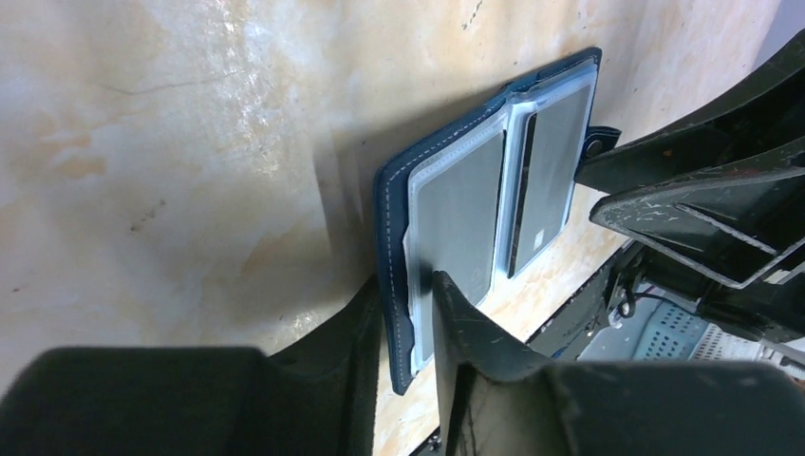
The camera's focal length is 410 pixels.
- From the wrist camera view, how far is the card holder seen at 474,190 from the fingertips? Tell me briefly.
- 4.2 cm from the fingertips.
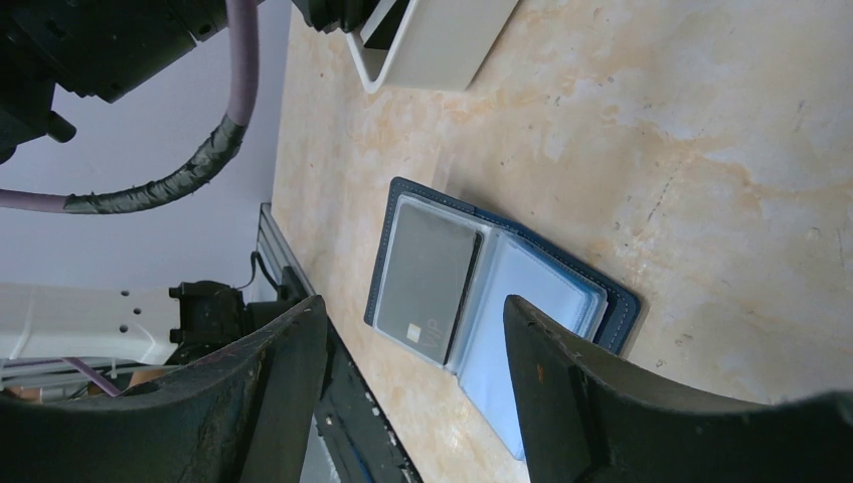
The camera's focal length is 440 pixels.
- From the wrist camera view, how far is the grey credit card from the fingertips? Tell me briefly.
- 10.1 cm from the fingertips.
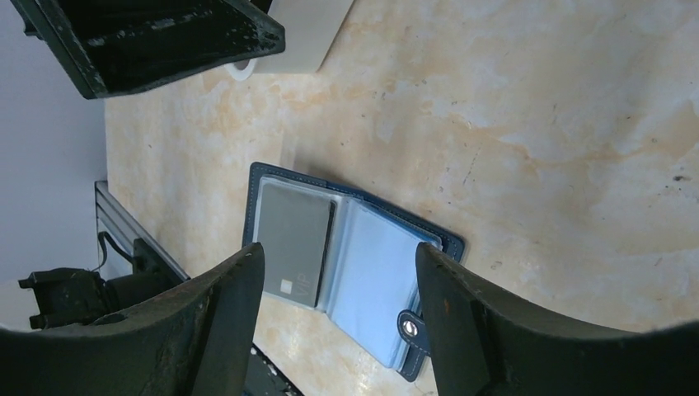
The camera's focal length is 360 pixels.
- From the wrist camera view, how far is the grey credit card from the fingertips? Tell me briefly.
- 10.7 cm from the fingertips.
